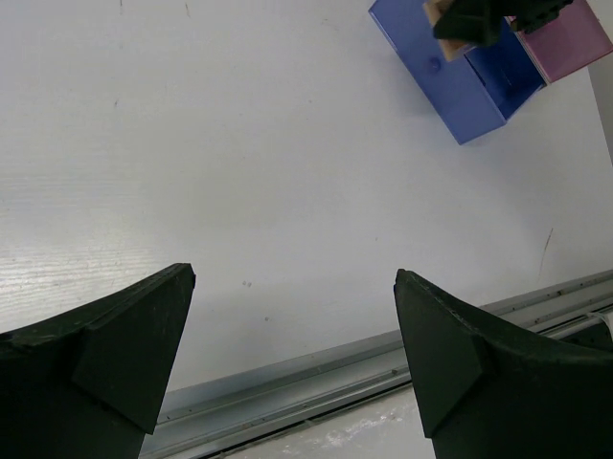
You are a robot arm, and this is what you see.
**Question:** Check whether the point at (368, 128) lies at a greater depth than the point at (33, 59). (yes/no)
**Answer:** yes

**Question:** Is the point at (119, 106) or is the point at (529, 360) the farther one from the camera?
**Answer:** point at (119, 106)

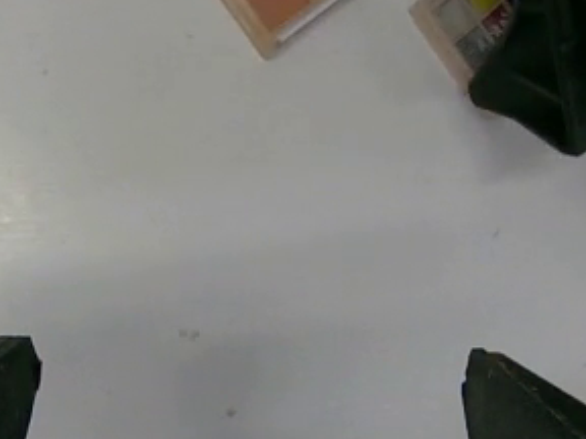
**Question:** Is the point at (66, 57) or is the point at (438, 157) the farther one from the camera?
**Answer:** point at (438, 157)

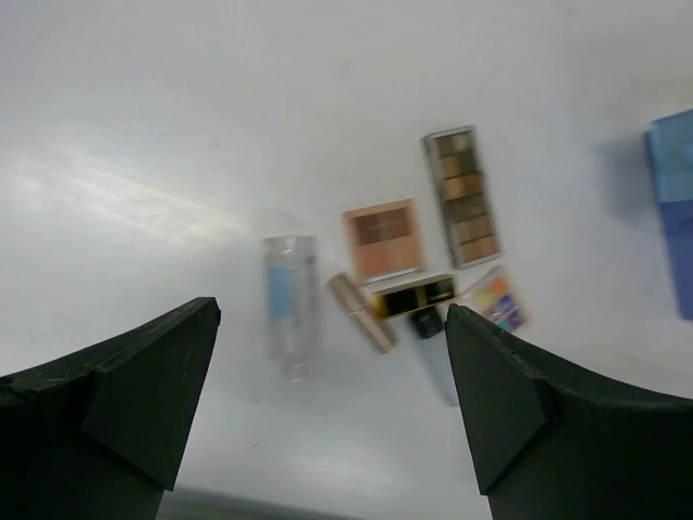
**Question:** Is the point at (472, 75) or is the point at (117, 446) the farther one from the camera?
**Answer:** point at (472, 75)

